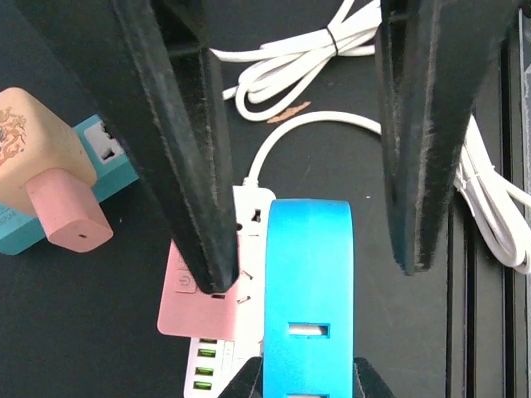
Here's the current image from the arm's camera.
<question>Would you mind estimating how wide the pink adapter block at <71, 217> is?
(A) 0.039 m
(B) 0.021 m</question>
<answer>(A)</answer>
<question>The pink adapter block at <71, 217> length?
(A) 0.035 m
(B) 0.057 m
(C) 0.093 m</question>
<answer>(B)</answer>
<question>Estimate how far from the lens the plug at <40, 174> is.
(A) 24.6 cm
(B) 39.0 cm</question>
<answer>(A)</answer>
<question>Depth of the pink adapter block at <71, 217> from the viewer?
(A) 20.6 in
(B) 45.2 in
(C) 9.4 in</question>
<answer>(C)</answer>
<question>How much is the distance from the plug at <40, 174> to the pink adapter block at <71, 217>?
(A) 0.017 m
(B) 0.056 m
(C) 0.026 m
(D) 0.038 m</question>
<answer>(D)</answer>
